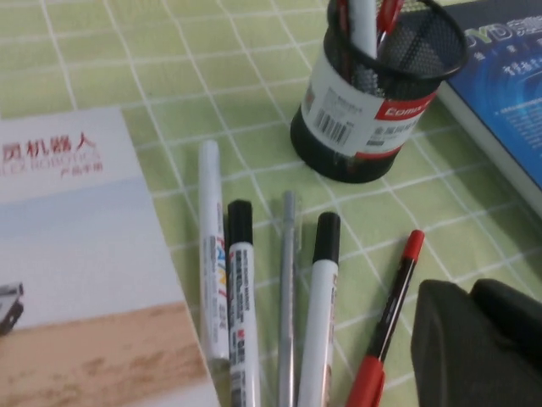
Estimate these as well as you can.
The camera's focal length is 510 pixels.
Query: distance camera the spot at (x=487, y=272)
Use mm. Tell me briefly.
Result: The range from the camera to the spot at (x=487, y=272) is 347 mm.
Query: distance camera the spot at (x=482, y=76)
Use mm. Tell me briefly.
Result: The range from the camera to the spot at (x=482, y=76) is 414 mm.
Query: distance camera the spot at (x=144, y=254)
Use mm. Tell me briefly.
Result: The range from the camera to the spot at (x=144, y=254) is 281 mm.
